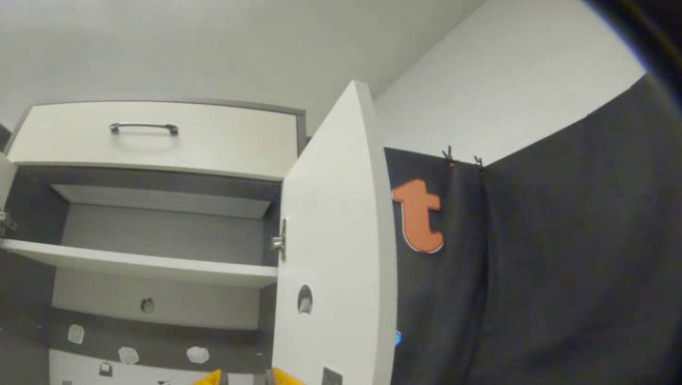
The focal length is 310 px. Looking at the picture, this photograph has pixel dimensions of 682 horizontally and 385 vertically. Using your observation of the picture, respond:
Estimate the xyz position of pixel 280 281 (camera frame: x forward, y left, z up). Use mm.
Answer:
(414, 84, -144)

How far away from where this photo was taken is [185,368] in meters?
0.50

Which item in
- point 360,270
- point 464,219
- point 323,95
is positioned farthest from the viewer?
point 323,95

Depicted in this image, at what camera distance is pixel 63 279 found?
45.7 centimetres

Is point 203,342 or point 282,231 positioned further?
point 203,342

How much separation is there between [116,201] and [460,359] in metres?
1.19

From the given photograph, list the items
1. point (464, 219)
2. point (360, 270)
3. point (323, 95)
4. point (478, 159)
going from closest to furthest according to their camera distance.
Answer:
point (360, 270) → point (464, 219) → point (478, 159) → point (323, 95)

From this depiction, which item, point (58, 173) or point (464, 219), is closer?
point (58, 173)

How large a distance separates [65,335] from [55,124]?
0.54 meters

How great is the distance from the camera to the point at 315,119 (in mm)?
2726

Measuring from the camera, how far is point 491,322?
94.0cm

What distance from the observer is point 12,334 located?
248 mm

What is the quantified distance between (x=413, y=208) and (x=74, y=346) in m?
1.08

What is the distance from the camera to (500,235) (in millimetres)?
1088

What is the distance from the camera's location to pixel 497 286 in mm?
996

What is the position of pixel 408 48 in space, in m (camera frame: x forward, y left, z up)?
(2.052, -0.583, 1.212)

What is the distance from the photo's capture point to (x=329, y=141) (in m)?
0.31

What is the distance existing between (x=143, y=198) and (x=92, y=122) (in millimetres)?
229

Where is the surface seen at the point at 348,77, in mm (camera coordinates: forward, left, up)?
(2297, -118, 1020)

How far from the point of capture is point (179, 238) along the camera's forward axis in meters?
0.62

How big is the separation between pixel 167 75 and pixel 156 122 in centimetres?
194.1

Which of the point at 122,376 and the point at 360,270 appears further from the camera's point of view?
the point at 122,376

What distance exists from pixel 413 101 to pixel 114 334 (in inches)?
86.87
